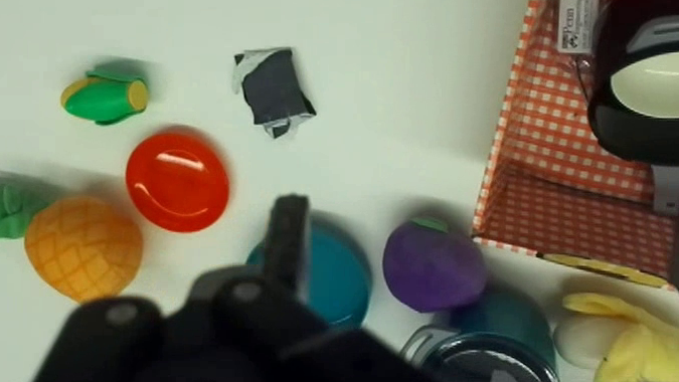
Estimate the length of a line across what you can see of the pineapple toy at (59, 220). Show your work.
Real size ≈ 6.6 cm
Opposite edges: (31, 263), (76, 196)
Size in the image = √((76 − 31)² + (263 − 196)²) = 81 px
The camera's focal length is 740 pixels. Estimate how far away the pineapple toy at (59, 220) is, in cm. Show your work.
Depth = focal length × real size ÷ size in the image = 740 × 6.6 ÷ 81 = 60.3 cm
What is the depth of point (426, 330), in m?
0.573
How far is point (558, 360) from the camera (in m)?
0.621
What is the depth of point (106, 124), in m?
0.619
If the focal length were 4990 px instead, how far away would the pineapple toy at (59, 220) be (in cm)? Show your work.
Depth = focal length × real size ÷ size in the image = 4990 × 6.6 ÷ 81 = 406.6 cm
